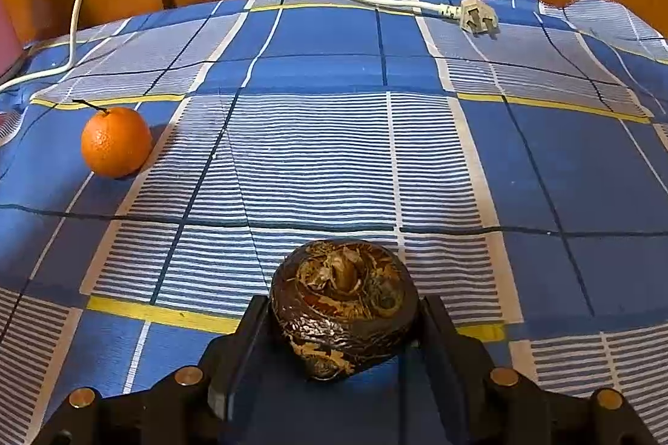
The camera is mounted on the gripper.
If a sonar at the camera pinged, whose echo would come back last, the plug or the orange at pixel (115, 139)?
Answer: The plug
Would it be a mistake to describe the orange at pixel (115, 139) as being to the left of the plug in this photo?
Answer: No
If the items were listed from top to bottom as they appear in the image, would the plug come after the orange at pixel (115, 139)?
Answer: No
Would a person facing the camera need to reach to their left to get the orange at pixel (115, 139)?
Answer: No
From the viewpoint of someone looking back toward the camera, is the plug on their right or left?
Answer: Left
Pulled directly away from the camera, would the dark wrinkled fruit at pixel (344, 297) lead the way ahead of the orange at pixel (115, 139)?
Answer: No
